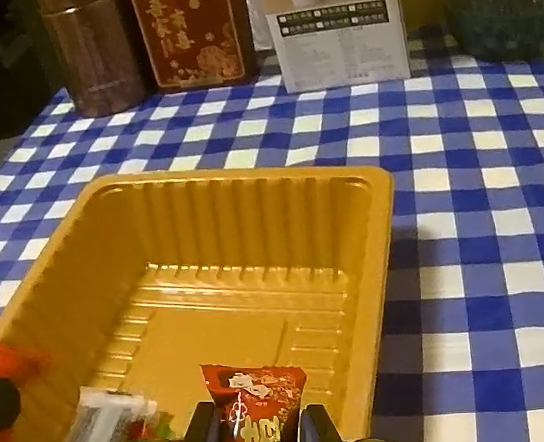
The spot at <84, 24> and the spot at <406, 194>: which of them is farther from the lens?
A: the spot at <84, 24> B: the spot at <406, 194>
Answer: A
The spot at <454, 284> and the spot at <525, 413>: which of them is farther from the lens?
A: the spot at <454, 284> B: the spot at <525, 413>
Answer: A
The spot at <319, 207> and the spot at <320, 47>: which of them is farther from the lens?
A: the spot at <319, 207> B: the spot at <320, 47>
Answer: B
